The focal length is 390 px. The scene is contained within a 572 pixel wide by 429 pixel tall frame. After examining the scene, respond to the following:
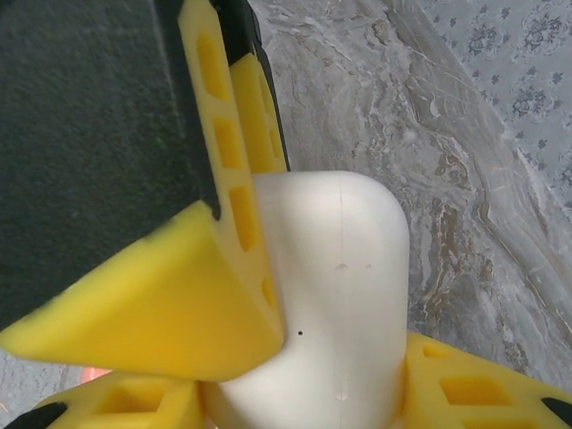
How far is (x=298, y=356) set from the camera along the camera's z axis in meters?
0.072

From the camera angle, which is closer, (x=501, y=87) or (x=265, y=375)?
(x=265, y=375)

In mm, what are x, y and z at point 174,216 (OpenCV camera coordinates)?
(-12, 0, 41)

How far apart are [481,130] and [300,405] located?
0.540 metres

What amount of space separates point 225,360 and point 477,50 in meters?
0.640

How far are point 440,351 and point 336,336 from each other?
0.084ft

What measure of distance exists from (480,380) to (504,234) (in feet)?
1.441

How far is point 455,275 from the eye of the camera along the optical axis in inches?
15.86

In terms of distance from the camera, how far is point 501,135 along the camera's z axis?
20.63 inches

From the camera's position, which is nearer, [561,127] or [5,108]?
[5,108]

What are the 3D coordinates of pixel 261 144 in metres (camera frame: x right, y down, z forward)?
(-0.006, -0.017, 0.094)

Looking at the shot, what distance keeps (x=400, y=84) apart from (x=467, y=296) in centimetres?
28.7

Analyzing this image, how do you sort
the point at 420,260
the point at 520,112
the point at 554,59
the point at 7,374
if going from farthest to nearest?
the point at 520,112
the point at 554,59
the point at 420,260
the point at 7,374

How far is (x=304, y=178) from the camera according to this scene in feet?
0.251

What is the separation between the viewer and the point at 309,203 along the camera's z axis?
0.072 metres

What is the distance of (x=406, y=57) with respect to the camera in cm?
54.0

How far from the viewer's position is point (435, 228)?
1.388 ft

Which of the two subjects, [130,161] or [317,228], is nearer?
[130,161]

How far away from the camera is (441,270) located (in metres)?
0.401

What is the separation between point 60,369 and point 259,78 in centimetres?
27.8

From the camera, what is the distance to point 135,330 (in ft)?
0.159

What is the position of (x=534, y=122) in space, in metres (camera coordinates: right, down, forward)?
(0.343, -0.127, 0.518)

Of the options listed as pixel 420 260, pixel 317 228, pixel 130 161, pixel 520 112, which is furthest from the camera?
pixel 520 112
